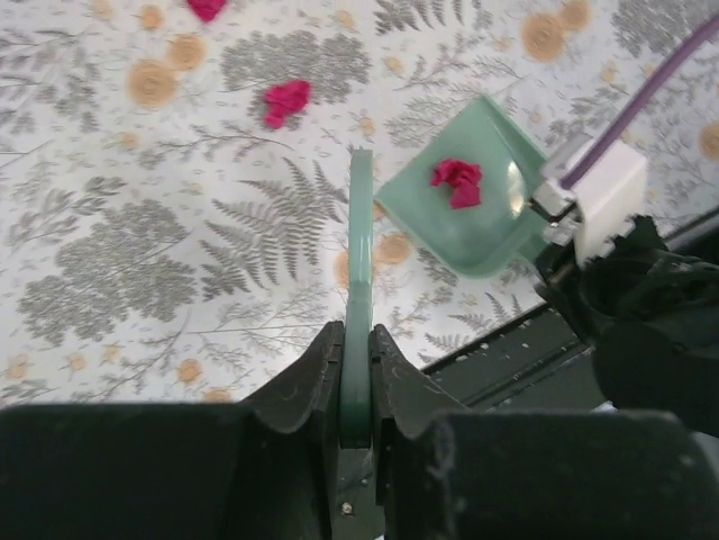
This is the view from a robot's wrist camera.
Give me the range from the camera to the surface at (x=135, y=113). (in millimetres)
369 millimetres

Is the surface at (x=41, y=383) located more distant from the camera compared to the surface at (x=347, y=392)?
yes

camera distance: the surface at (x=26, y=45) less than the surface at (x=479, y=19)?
yes

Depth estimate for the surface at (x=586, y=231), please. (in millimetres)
263 millimetres

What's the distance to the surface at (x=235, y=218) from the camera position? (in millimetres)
387 millimetres

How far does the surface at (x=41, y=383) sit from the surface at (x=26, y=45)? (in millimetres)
279 millimetres

